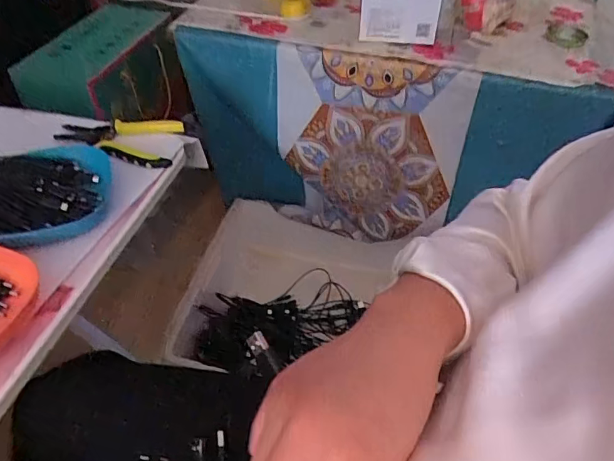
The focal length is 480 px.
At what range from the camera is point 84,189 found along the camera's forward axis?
522 mm

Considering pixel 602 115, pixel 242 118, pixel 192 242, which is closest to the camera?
pixel 602 115

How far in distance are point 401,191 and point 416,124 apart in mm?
130

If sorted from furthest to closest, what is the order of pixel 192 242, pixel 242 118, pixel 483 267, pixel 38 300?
pixel 192 242 → pixel 242 118 → pixel 38 300 → pixel 483 267

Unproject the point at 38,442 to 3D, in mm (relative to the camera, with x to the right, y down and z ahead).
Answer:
(-222, 175, 401)

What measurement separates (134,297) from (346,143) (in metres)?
0.557

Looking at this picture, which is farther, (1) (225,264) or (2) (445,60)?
(1) (225,264)

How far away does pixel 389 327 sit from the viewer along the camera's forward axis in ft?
0.932

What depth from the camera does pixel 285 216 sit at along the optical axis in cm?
100.7

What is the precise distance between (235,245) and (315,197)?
224 millimetres

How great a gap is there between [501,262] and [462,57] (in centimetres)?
50.7

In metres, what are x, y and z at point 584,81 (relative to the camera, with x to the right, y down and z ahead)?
(0.412, -0.222, 0.721)

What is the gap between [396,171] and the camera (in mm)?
854

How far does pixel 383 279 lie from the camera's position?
117.0cm

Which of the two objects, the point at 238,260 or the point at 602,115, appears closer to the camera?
the point at 602,115

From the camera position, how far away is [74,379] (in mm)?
428

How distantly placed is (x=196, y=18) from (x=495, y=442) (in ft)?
2.621

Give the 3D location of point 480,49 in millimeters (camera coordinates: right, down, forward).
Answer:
(268, -279, 746)

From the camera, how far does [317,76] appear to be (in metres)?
0.766

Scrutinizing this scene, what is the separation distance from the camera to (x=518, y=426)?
22.4 centimetres

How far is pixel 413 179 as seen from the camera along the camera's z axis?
859 millimetres

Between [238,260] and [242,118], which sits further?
[238,260]

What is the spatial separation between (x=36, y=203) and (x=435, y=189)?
628 mm
